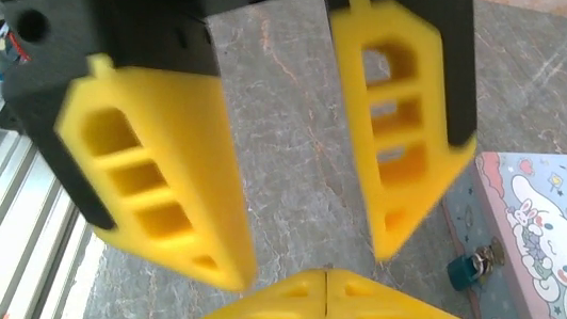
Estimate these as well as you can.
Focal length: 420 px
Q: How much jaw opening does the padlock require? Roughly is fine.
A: 20 mm.
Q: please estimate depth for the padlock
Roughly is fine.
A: 353 mm.
